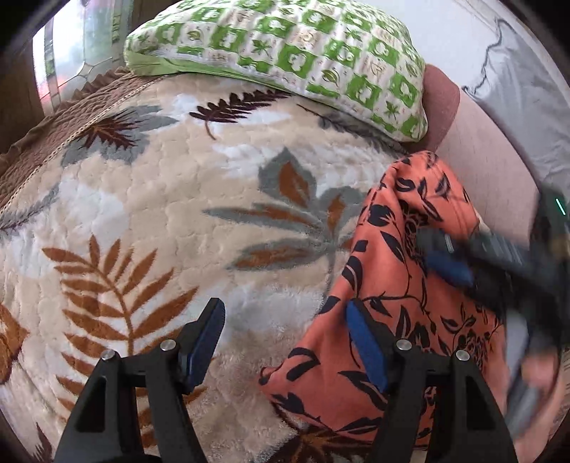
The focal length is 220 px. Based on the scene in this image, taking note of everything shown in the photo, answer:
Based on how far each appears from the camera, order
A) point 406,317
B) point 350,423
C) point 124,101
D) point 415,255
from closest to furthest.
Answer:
1. point 350,423
2. point 406,317
3. point 415,255
4. point 124,101

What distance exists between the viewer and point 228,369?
112 millimetres

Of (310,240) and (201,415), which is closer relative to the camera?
(201,415)

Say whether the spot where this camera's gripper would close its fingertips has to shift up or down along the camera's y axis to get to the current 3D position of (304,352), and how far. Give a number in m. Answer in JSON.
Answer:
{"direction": "down", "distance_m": 0.022}

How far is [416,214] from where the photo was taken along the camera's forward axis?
180 mm

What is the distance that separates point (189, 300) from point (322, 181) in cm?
16.4

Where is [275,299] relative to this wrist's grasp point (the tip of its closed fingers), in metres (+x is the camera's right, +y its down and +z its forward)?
(-0.006, 0.002, 0.013)

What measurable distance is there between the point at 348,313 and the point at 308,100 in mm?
289

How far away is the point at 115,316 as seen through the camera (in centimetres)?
10.2

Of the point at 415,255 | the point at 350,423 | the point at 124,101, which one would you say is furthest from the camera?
the point at 124,101

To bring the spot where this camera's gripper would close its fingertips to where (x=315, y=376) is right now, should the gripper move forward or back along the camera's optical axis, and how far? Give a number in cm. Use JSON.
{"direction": "back", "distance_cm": 3.2}

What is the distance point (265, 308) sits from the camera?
0.454ft

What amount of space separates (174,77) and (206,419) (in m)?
0.405

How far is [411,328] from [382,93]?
0.279 metres

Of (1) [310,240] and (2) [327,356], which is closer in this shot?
(2) [327,356]

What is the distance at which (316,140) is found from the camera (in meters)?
0.238

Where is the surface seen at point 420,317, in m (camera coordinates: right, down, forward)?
(0.107, 0.058, 0.140)

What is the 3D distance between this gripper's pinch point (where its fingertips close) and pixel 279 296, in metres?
0.015

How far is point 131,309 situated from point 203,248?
0.215ft

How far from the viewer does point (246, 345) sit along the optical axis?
123 mm

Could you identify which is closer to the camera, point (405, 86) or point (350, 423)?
point (350, 423)

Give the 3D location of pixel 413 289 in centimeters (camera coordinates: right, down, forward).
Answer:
(10.0, 3.5, 14.5)

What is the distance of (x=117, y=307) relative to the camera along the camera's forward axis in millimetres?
105

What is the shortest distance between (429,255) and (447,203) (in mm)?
55

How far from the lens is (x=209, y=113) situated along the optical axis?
21.8 centimetres

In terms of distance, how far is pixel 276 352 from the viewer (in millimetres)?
126

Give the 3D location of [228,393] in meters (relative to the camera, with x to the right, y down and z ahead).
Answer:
(-0.033, 0.088, 0.104)
